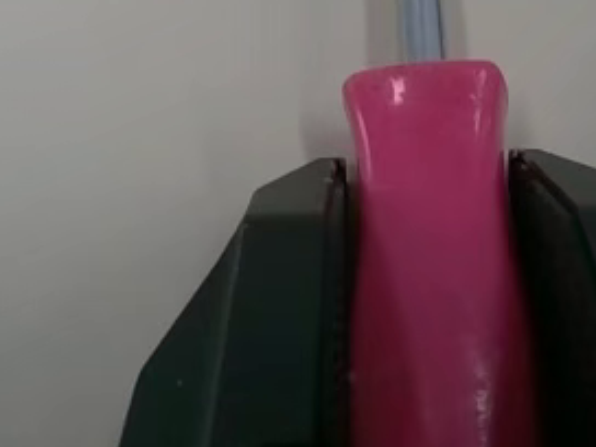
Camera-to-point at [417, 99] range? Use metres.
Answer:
I'd say 0.090 metres.
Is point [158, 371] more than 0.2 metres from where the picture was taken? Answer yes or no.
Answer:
no
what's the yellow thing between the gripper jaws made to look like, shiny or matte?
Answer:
it's actually bright pink rather than yellow, and it looks shiny.
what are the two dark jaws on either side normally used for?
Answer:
they're used to grab and hold things.
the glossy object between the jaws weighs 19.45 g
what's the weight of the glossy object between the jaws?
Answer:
19.45 g
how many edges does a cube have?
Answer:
a cube has 12 edges.
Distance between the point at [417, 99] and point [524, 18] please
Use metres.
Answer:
0.029 metres
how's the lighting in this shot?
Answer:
pretty dim
